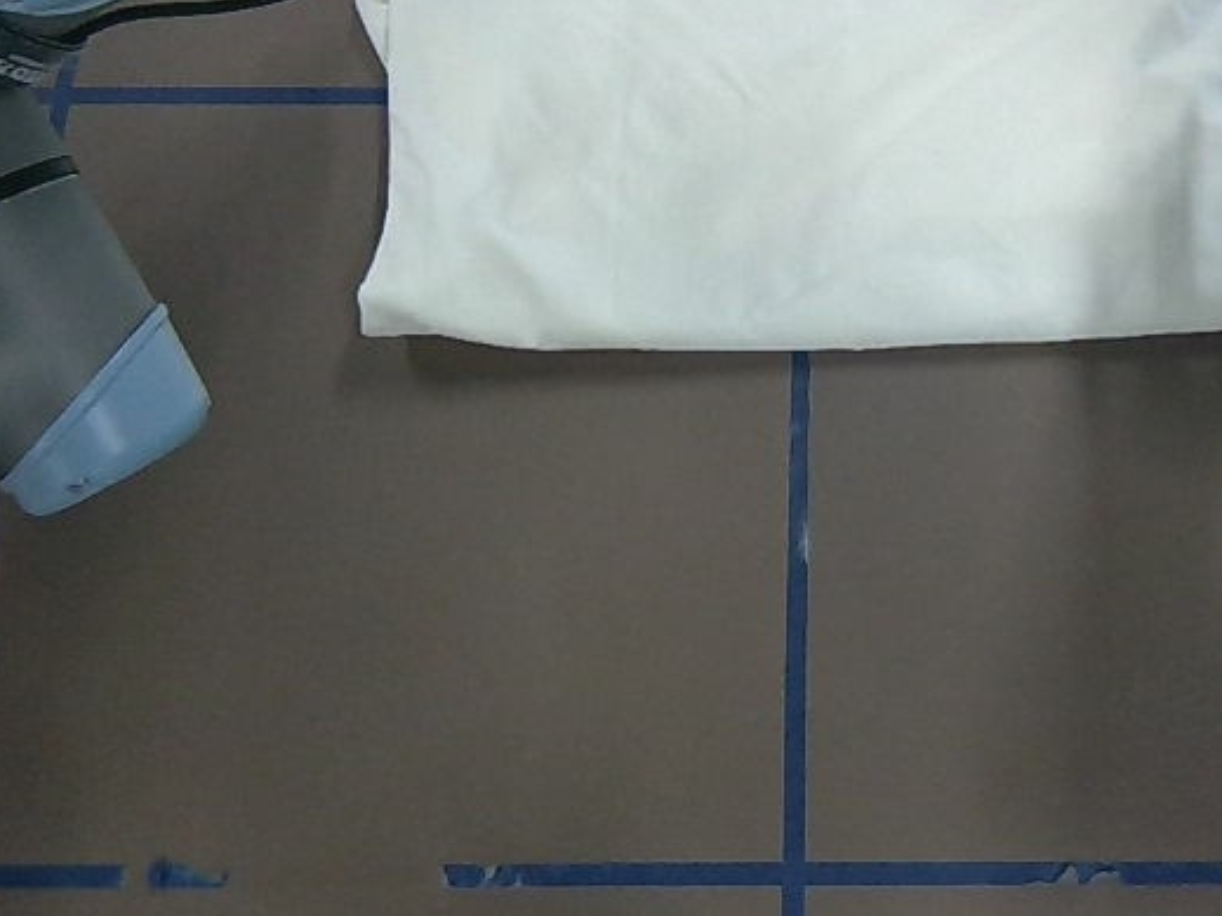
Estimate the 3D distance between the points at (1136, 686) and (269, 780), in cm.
41.0
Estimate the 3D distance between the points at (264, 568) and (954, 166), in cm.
40.1
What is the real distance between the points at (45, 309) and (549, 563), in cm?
30.5
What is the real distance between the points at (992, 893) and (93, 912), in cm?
41.0
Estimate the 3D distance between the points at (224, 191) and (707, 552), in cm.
32.6
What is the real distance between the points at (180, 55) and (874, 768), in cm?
53.4
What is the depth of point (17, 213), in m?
0.564
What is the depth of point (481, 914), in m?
0.754
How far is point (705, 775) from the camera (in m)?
0.771
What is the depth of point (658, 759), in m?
0.775
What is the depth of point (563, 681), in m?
0.789
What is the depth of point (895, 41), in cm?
90.1
